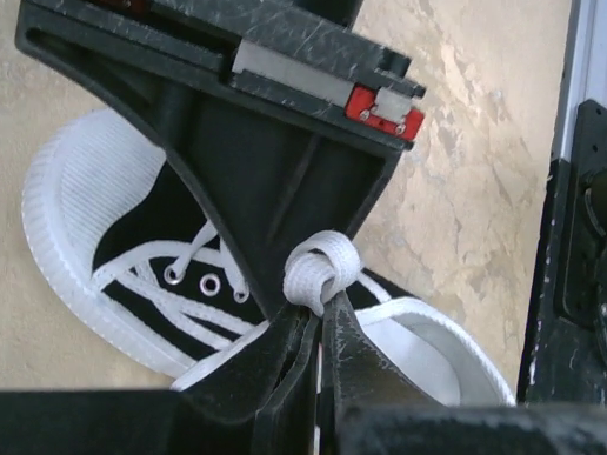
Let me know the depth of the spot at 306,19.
112 mm

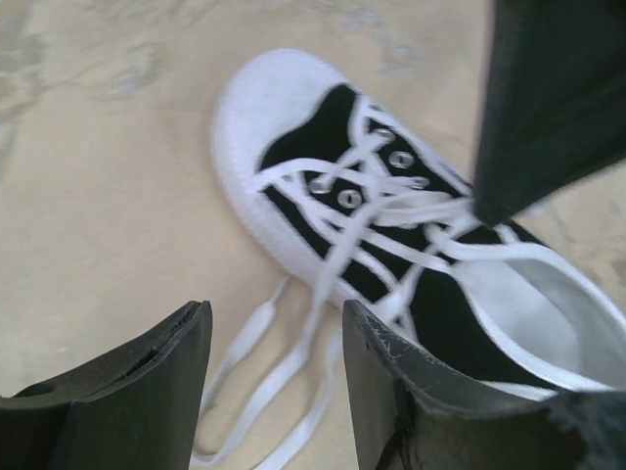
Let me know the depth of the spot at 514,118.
133 mm

